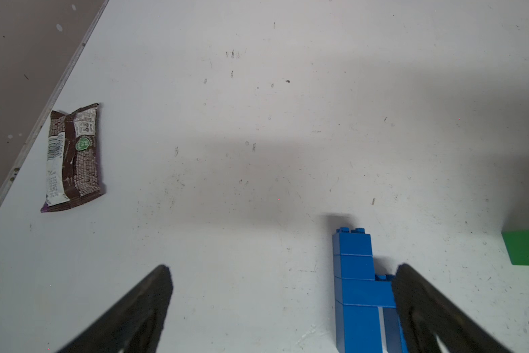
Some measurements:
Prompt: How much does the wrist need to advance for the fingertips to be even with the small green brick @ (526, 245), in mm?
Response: 101 millimetres

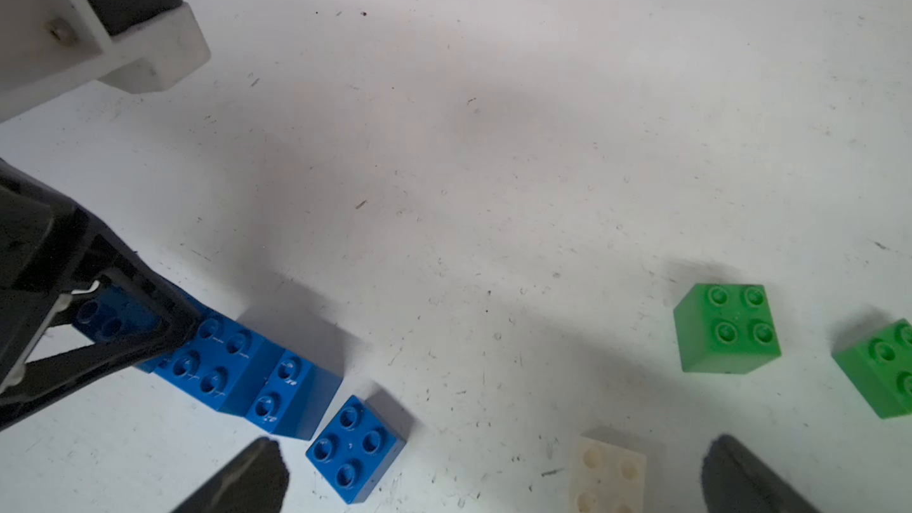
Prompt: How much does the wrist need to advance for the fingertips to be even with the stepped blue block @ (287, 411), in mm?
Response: 72 millimetres

